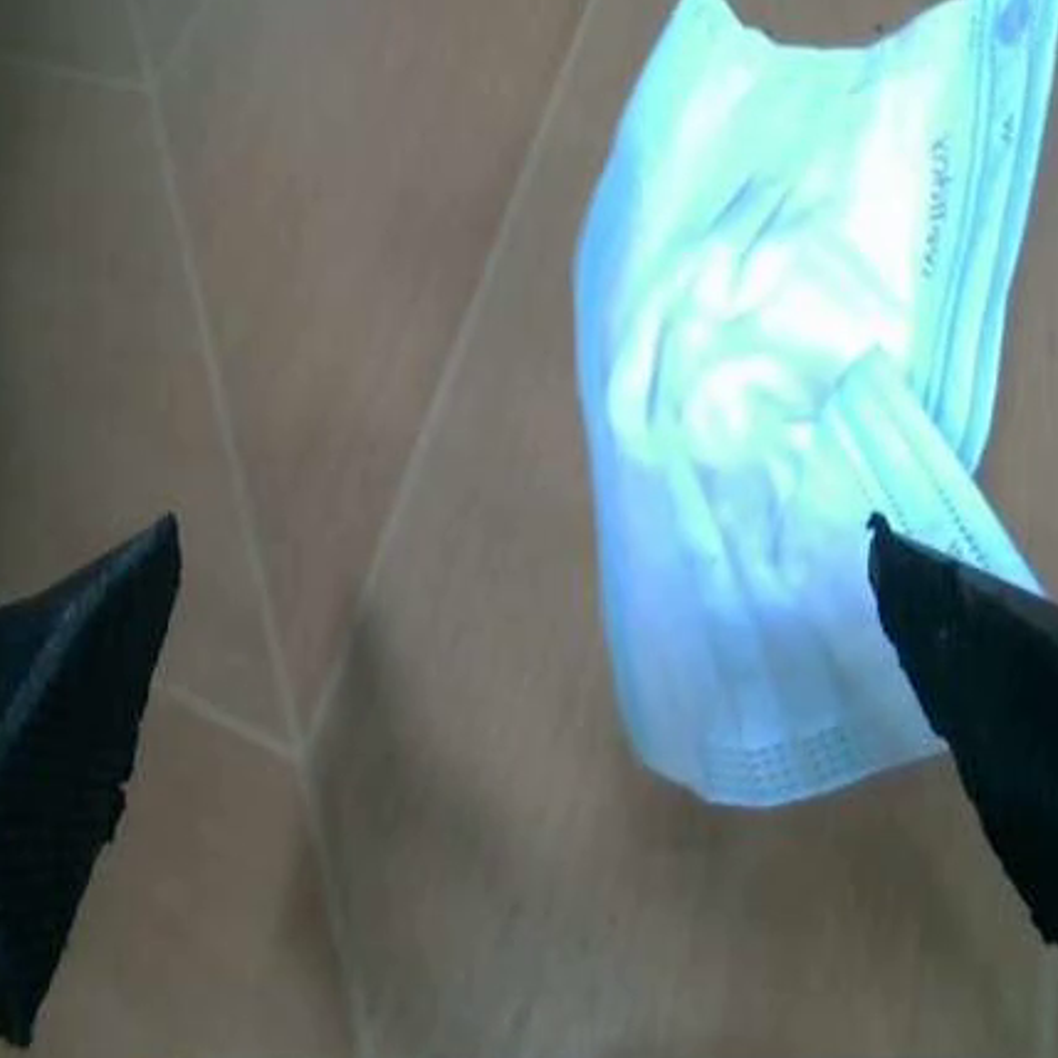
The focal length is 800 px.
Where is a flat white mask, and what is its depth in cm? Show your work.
Position in the image: (814, 381)
Edge pixels: (577, 361), (997, 379)
Size in pixels = √((997 − 577)² + (379 − 361)²) = 420 px
Physical size ≈ 9.0 cm
Distance from the camera = focal length × physical size ÷ size in pixels = 800 × 9.0 ÷ 420 = 17.1 cm
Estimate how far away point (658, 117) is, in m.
0.202
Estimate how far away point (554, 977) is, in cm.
15.9
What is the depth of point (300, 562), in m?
0.205
